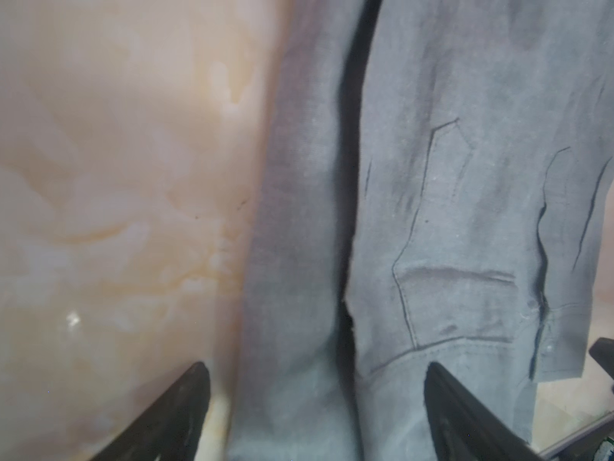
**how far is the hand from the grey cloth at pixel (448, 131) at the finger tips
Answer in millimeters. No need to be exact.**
around 107 mm

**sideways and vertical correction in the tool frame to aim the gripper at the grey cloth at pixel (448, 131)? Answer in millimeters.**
58 mm right and 74 mm up

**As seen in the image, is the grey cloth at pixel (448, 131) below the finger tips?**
no

